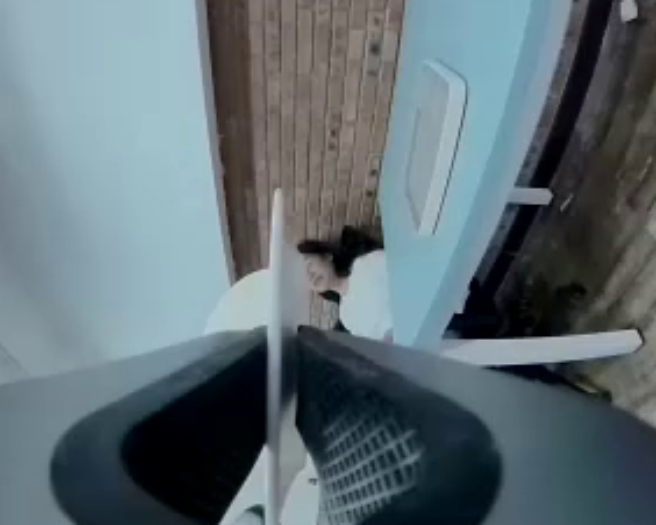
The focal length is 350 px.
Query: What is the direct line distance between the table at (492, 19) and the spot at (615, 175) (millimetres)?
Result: ~995 millimetres
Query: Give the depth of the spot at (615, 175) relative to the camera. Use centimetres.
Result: ~103.5 centimetres
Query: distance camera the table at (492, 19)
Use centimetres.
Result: ~39.6 centimetres
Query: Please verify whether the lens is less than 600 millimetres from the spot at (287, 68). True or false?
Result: false
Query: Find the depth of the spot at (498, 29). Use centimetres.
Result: ~38.3 centimetres
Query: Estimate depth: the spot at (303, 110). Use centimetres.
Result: ~124.1 centimetres
